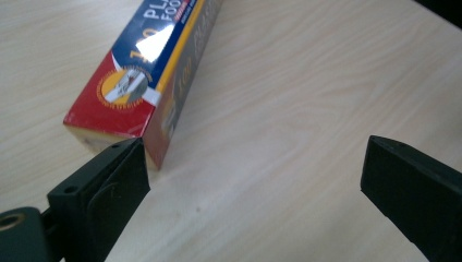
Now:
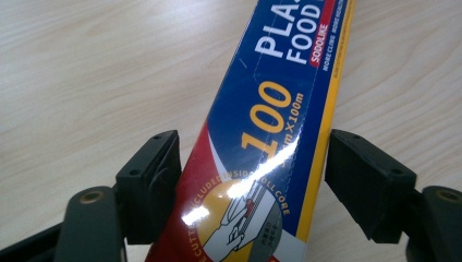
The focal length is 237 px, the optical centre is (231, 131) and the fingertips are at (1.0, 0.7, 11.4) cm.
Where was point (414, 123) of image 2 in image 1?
[268, 67]
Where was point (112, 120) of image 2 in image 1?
[61, 77]
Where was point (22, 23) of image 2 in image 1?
out of view
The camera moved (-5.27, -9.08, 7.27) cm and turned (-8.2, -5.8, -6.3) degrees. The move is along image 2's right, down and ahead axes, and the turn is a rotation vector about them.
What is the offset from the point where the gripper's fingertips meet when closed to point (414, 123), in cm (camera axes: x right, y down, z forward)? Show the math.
Same point in image 1: (268, 67)
Lens distortion: small
With the camera's turn undone = (268, 67) rotated by (8.2, 5.8, 6.3) degrees = (305, 33)
Parallax in x = 305 - 414 = -109 px
Pixels from centre = 305 - 231 = 74 px
Depth = (focal length * move right - pixels from centre * move ahead) / parallax = (237 * (-5.27) - 74 * 7.27) / (-109) = (-1248.99 - 537.98) / (-109) = -1786.97 / (-109) = 16.4 cm
Right of the camera = (x - centre x) * depth / focal length = (414 - 231) * 16.4 / 237 = 12.7 cm
Down from the camera = (y - centre y) * depth / focal length = (123 - 131) * 16.4 / 237 = -0.6 cm
From the fingertips = (right, down, depth) - fingertips = (12.7, -0.6, 16.4) - (1.0, 0.7, 11.4) = (11.7, -1.3, 5.0) cm
Is that point where the fingertips would close? no
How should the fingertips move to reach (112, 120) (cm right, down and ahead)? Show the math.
Same point in image 1: (61, 77)
Lens distortion: small
With the camera's turn undone = (61, 77) rotated by (8.2, 5.8, 6.3) degrees = (96, 28)
Parallax in y = 28 - 120 = -92 px
Pixels from centre = 28 - 131 = -103 px
Depth = (focal length * move down - pixels from centre * move ahead) / parallax = (237 * (-9.08) - (-103) * 7.27) / (-92) = (-2151.96 - (-748.81)) / (-92) = -1403.15 / (-92) = 15.3 cm
Right of the camera = (x - centre x) * depth / focal length = (112 - 231) * 15.3 / 237 = -7.7 cm
Down from the camera = (y - centre y) * depth / focal length = (120 - 131) * 15.3 / 237 = -0.7 cm
From the fingertips = (right, down, depth) - fingertips = (-7.7, -0.7, 15.3) - (1.0, 0.7, 11.4) = (-8.7, -1.4, 3.9) cm
Is that point where the fingertips would close? no
